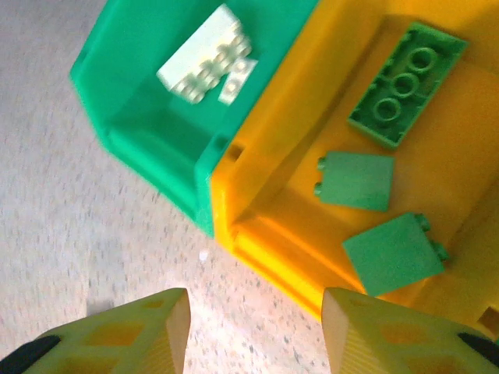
Which half of the photo should I crop off to remove the green brick near (355,179), right or left? Answer: Right.
If you crop this photo a little at a time from the bottom edge, which of the green lego near (411,75) or the green brick near (355,179) gets cut off first? Answer: The green brick.
With x growing to the right, is centre_x minus the green lego near (411,75)'s x less than zero? Answer: Yes.
